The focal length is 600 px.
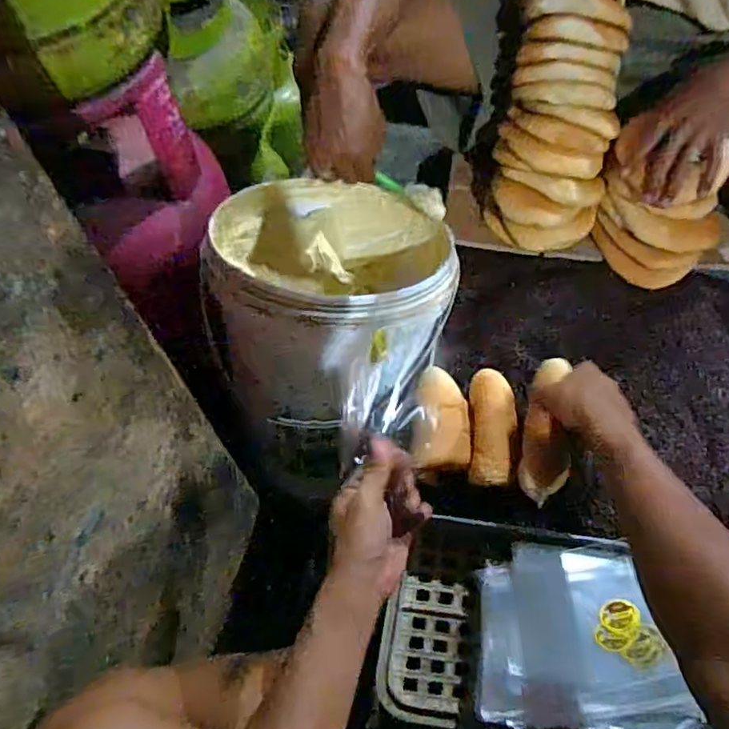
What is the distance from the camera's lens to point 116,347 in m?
0.461

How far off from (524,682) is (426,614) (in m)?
0.132

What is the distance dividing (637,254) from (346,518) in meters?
0.572

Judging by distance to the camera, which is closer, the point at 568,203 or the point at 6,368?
the point at 6,368

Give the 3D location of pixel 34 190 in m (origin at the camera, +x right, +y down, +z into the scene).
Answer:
(-0.181, -0.096, 0.369)

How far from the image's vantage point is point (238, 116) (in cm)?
91.4

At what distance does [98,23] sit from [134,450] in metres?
0.377

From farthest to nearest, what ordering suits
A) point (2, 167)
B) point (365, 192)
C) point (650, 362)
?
1. point (365, 192)
2. point (650, 362)
3. point (2, 167)

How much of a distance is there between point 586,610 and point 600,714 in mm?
96

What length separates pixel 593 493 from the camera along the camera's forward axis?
2.216 ft

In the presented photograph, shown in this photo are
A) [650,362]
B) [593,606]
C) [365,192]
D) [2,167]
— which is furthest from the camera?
[365,192]

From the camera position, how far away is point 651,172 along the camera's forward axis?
28.26 inches

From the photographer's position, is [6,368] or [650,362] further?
[650,362]

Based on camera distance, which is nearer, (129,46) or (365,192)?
(129,46)

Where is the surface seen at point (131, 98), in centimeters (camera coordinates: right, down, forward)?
(-22.9, -26.6, 66.0)

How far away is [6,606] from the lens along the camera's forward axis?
1.345ft

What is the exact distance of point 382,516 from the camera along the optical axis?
0.485 meters

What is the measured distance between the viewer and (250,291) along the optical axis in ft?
2.240

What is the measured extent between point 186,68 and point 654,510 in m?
0.831

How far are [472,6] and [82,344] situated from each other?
70.5 centimetres

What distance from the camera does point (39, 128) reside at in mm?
738

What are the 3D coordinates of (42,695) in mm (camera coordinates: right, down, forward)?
(-230, 244, 461)

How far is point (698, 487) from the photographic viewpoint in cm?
65.1
